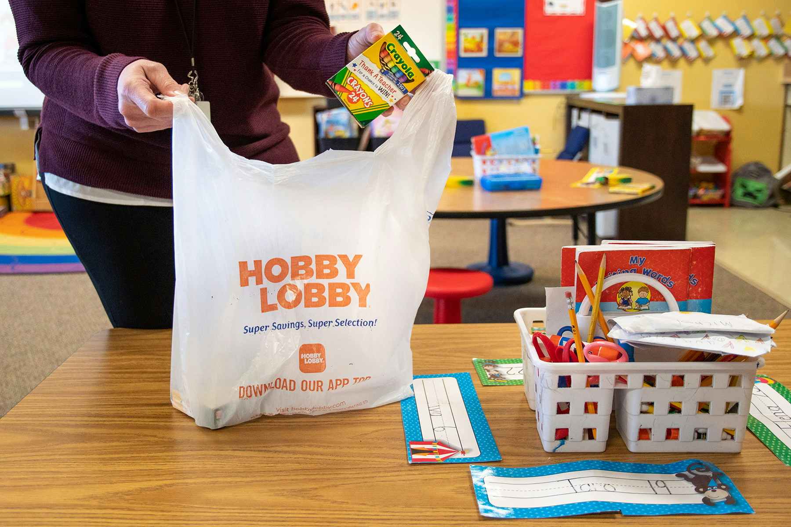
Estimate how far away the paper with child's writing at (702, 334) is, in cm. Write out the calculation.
Edges: (609, 323), (772, 338)
Physical span across the view ≈ 15.5 cm
Span in pixels = √((772 - 609)² + (338 - 323)²) = 164 px
Focal length ≈ 720 px
Distance from the camera = focal length × physical span / span in pixels = 720 × 15.5 / 164 = 68.0 cm
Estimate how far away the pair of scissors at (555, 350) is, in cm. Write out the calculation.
Edges: (532, 343), (576, 353)
Physical span across the view ≈ 4.8 cm
Span in pixels = √((576 - 532)² + (353 - 343)²) = 45 px
Distance from the camera = focal length × physical span / span in pixels = 720 × 4.8 / 45 = 76.8 cm
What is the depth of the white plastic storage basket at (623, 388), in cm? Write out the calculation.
Edges: (523, 376), (747, 419)
Physical span across the view ≈ 22.6 cm
Span in pixels = √((747 - 523)² + (419 - 376)²) = 228 px
Distance from the camera = focal length × physical span / span in pixels = 720 × 22.6 / 228 = 71.4 cm
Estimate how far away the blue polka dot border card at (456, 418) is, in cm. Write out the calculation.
Edges: (414, 378), (501, 459)
Physical span across the view ≈ 13.2 cm
Span in pixels = √((501 - 414)² + (459 - 378)²) = 119 px
Distance from the camera = focal length × physical span / span in pixels = 720 × 13.2 / 119 = 79.9 cm
